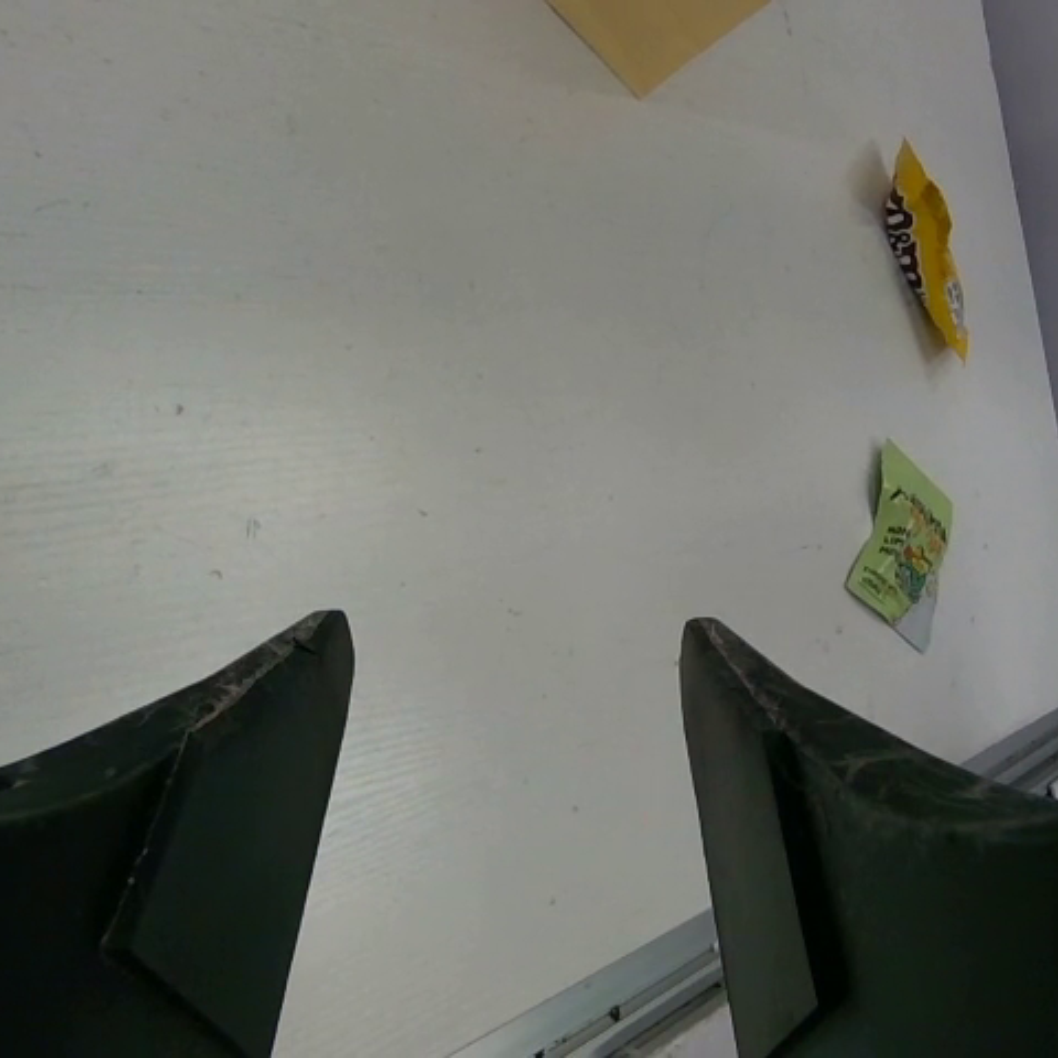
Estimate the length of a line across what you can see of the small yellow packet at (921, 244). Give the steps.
Real size ≈ 11.2 cm
Opposite edges: (905, 142), (933, 322)
Size in pixels = √((933 − 905)² + (322 − 142)²) = 182 px
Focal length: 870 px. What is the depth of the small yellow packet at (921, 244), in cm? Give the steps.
Distance = focal length × real size ÷ size in pixels = 870 × 11.2 ÷ 182 = 53.5 cm
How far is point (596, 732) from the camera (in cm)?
37.4
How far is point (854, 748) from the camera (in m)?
0.087
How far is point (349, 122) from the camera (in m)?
0.333
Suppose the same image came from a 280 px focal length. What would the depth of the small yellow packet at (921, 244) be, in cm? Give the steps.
Distance = focal length × real size ÷ size in pixels = 280 × 11.2 ÷ 182 = 17.2 cm
